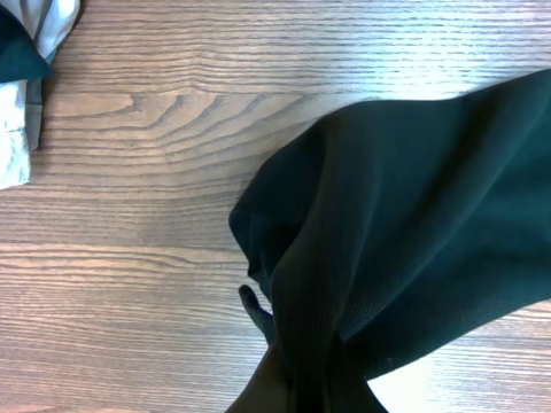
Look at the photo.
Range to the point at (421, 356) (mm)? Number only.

301

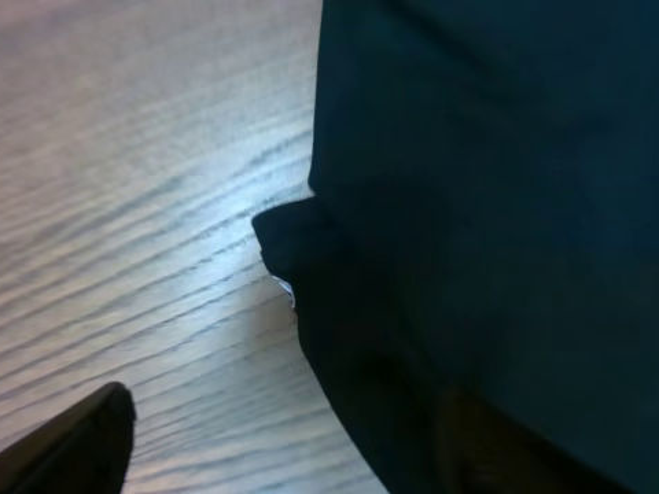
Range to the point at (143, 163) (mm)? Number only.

193

